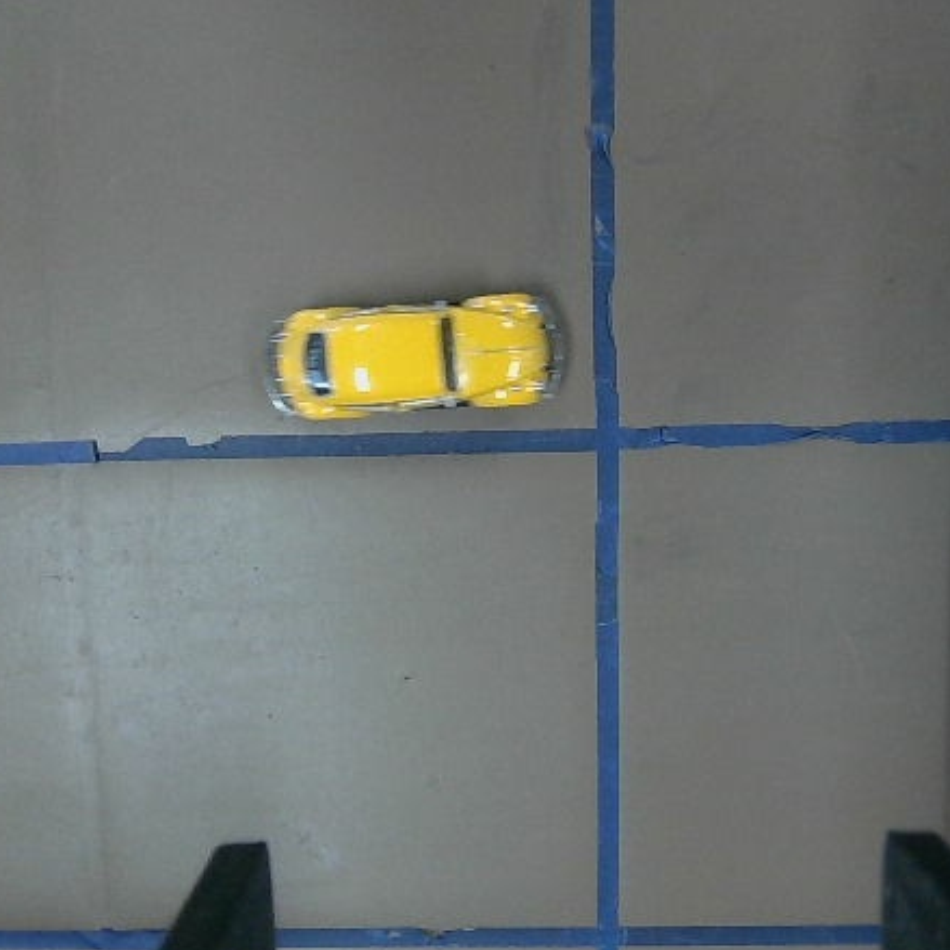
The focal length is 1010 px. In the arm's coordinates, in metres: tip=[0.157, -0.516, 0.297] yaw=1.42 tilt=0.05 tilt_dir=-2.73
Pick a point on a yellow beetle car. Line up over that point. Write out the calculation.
Yellow beetle car: pixel (483, 351)
Going straight down, the gripper lands at: (543, 579)
Error right in the picture ~ -0.024 m
Error up in the picture ~ 0.103 m
Picture right, in the arm's axes = (cos(yaw), sin(yaw)) = (cos(1.42), sin(1.42)) = (0.150, 0.989)
Picture up, in the arm's axes = (-sin(yaw), cos(yaw)) = (-0.989, 0.150)
Move = error right * picture right + error up * picture up = -0.024 * (0.150, 0.989) + 0.103 * (-0.989, 0.150) = (-0.105, -0.008) m
New position = tip + move = (0.157, -0.516) + (-0.105, -0.008) = (0.052, -0.524) m
Length of the move = sqrt((-0.105)**2 + (-0.008)**2) = 0.105 m
Lined up already (within 0.02 m)? 0.105 >= 0.02, so no
